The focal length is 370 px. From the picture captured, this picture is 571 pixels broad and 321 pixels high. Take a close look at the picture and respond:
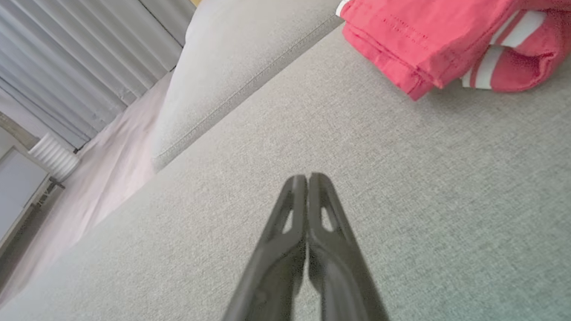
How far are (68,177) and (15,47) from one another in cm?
134.0

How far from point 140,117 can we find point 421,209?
3227 millimetres

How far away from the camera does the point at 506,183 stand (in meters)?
0.166

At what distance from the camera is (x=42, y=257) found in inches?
84.18

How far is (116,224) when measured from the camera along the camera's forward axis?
1.454ft

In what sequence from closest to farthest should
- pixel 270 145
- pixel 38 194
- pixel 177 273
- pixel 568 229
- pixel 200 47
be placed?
pixel 568 229 < pixel 177 273 < pixel 270 145 < pixel 200 47 < pixel 38 194

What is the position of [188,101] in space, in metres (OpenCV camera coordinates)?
(-0.197, -0.120, 0.754)

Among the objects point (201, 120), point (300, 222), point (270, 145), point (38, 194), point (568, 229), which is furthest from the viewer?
point (38, 194)

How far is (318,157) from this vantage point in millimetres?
262

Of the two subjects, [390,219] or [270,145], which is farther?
[270,145]

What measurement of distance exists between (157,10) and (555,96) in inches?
154.93

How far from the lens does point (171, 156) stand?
72.0cm

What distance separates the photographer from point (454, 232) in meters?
0.167

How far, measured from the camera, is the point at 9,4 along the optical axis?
129.53 inches

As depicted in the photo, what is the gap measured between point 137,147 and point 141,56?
1.723 m

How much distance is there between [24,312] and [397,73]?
51.4 cm

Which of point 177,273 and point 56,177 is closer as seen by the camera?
point 177,273

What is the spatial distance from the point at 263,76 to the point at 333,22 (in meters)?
0.155

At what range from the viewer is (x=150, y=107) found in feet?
10.292

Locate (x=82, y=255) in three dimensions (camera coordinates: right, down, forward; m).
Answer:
(-0.243, 0.114, 0.450)

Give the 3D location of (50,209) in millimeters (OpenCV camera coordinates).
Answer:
(-1840, 381, 2931)

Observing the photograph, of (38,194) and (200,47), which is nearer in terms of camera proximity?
(200,47)

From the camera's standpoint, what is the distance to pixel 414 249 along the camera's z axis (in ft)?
0.571
